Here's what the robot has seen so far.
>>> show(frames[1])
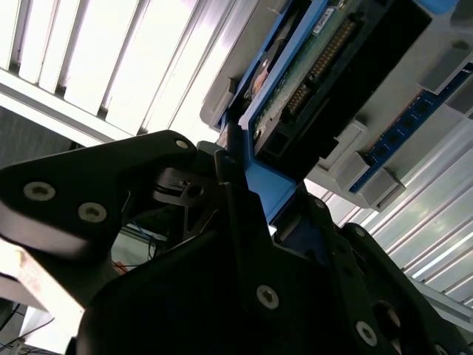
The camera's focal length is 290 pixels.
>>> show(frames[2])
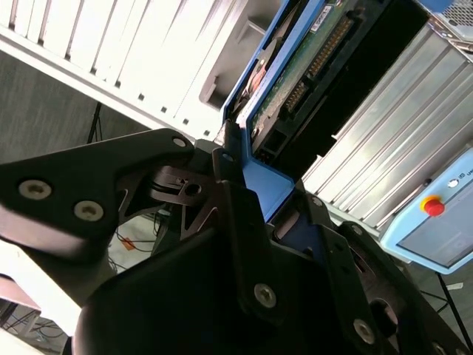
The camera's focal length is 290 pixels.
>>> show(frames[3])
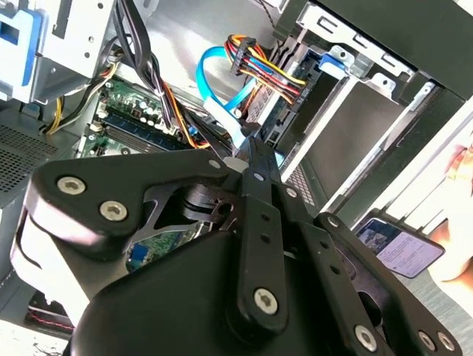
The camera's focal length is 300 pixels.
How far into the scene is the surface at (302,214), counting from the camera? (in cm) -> 11.6
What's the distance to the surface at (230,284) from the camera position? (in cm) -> 7.0
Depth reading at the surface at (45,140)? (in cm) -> 33.8
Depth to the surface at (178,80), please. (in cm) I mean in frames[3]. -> 34.6
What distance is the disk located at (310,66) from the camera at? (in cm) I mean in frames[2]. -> 11.3
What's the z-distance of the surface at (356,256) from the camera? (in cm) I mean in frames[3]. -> 10.6
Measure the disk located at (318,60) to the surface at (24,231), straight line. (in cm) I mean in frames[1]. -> 9.9
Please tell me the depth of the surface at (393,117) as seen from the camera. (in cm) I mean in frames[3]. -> 22.3
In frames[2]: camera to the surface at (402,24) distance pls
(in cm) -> 9.9
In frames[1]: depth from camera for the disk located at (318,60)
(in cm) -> 10.2
